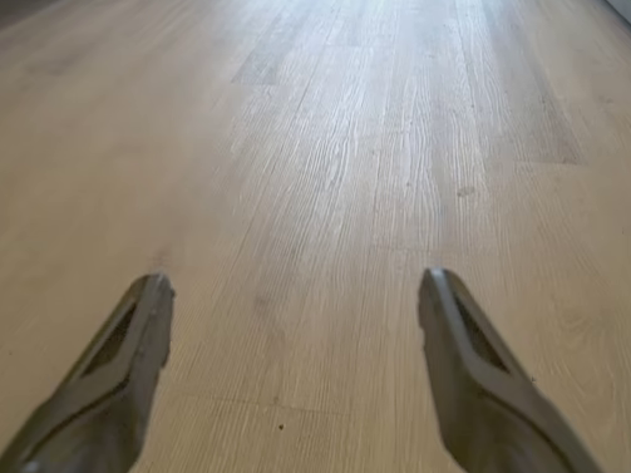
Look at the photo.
depth reading for the surface at 42,321 (centimetres)	76.6
the surface at 16,354 observed depth (centimetres)	72.0
sensor-to-surface at 565,73 distance (centimetres)	142.9
the wood floor at pixel 291,117 distance to camera (centimetres)	125.6
distance from the wood floor at pixel 291,117 to the surface at 410,193 (centimetres)	36.2
the surface at 254,221 depth (centimetres)	94.5
